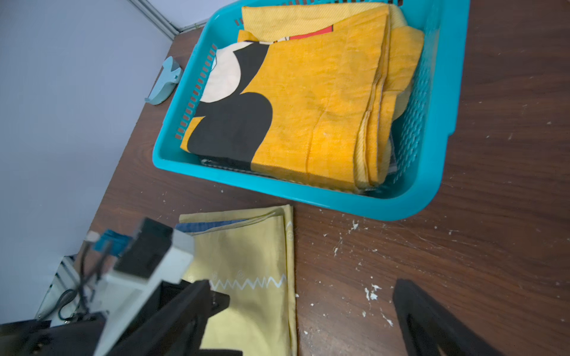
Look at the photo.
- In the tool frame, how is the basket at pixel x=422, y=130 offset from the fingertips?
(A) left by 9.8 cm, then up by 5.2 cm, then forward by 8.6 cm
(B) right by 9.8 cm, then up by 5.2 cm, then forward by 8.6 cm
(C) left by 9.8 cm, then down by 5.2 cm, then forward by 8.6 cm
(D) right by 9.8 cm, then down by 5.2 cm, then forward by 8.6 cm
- B
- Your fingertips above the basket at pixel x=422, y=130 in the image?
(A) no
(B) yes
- A
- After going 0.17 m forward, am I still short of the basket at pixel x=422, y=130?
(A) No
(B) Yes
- A
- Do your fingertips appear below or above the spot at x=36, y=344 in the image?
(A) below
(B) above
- B
